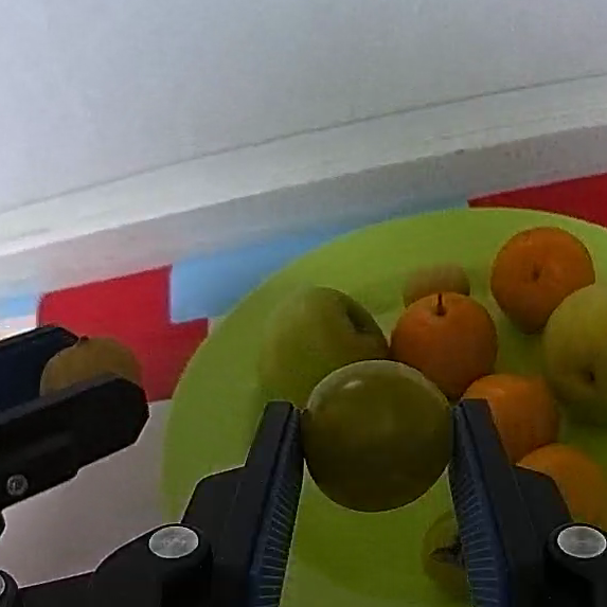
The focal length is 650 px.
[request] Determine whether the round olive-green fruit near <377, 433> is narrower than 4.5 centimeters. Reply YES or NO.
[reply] YES.
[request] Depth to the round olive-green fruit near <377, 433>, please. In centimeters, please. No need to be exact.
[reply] It's roughly 11 centimeters from the lens.
